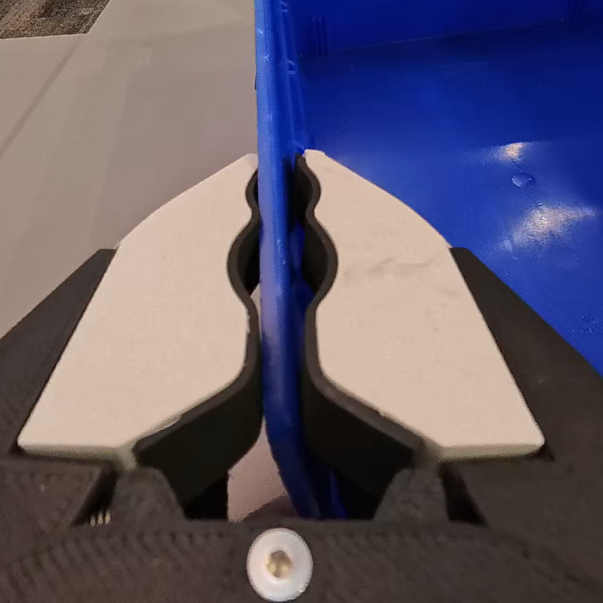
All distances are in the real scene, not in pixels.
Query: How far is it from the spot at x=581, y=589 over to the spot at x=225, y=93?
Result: About 11.7 in
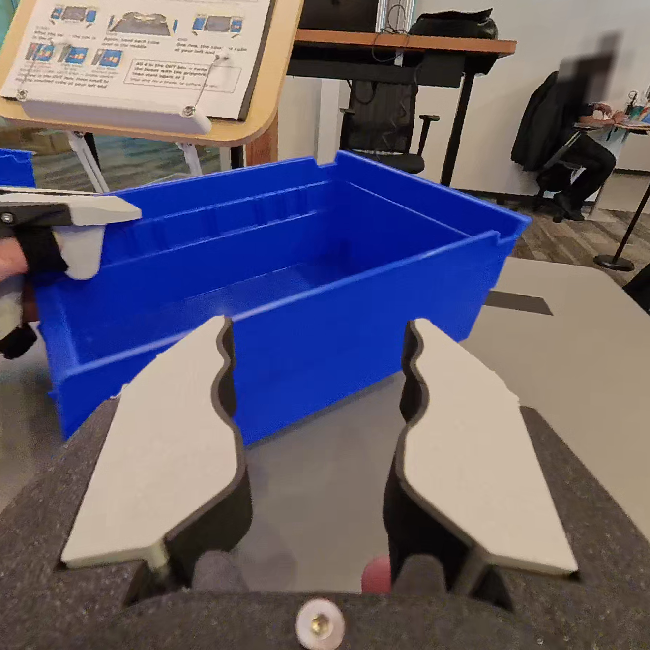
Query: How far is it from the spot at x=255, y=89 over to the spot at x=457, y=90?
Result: About 161.8 in
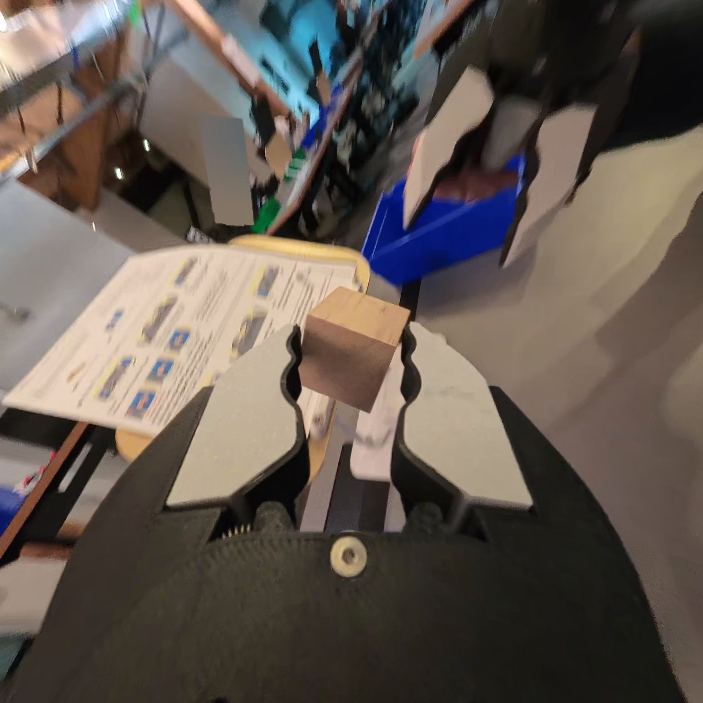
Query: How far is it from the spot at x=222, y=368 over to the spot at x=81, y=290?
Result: About 179.7 in
